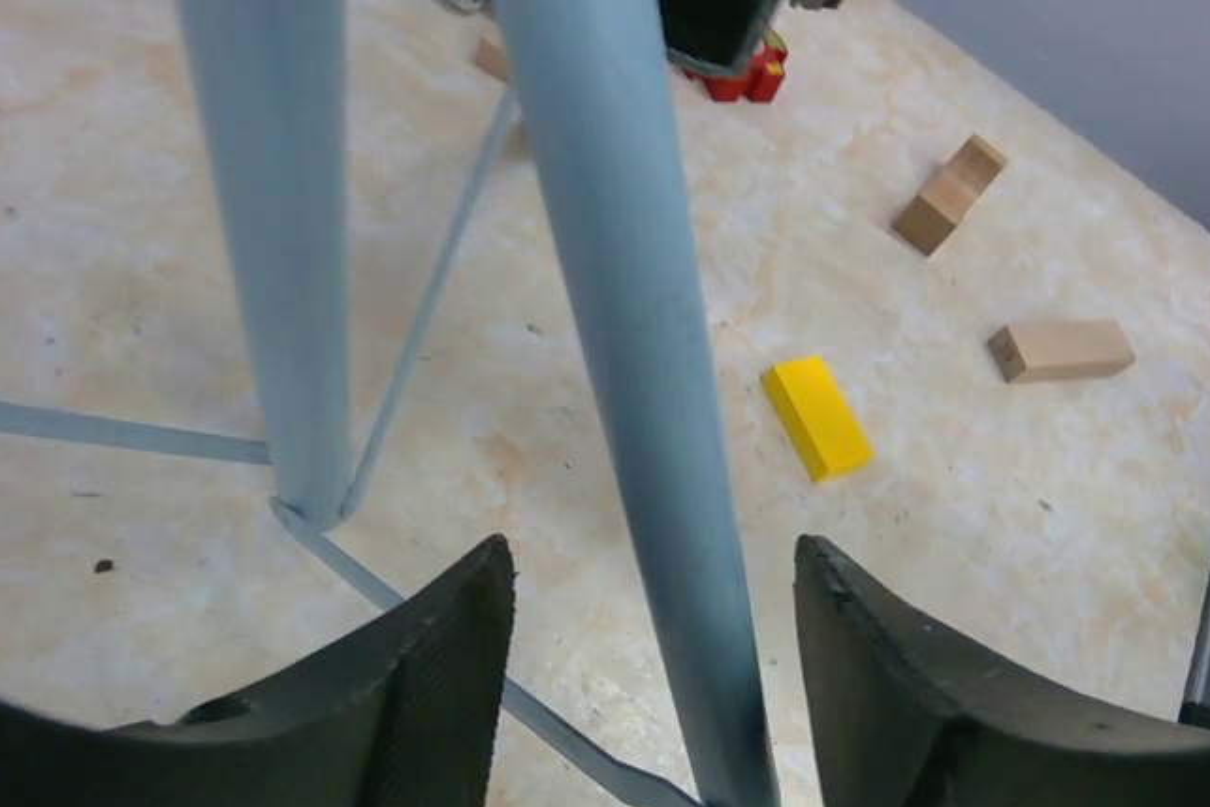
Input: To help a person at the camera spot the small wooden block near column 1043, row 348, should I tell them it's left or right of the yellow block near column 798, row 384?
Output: right
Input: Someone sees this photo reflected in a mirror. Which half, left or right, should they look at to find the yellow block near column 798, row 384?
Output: left
